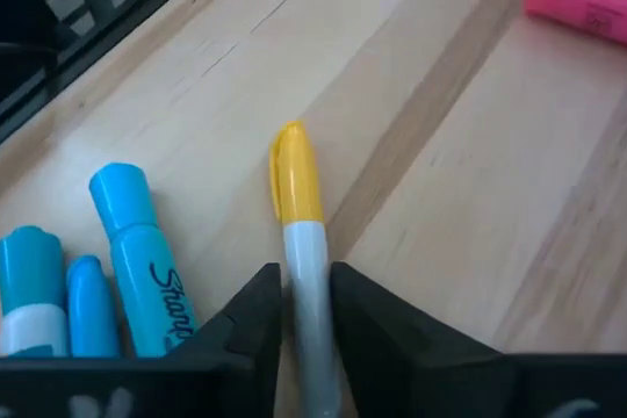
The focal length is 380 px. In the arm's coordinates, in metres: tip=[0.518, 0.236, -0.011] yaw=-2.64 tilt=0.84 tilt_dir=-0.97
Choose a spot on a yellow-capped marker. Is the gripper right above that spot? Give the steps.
Yellow-capped marker: pixel (297, 221)
Going straight down, the gripper lands at: (307, 276)
Offset right in the picture: about -0.002 m
Offset up in the picture: about 0.009 m
Picture right, in the arm's axes = (cos(yaw), sin(yaw)) = (cos(-2.64), sin(-2.64)) = (-0.877, -0.481)
Picture up, in the arm's axes = (-sin(yaw), cos(yaw)) = (0.481, -0.877)
Move = offset right * picture right + offset up * picture up = -0.002 * (-0.877, -0.481) + 0.009 * (0.481, -0.877) = (0.006, -0.007) m
Target = tip + move = (0.518, 0.236) + (0.006, -0.007) = (0.524, 0.229) m
Length of the move = sqrt(0.006^2 + (-0.007)^2) = 0.009 m
Lined up (within 0.02 m)? 0.009 < 0.02, so yes
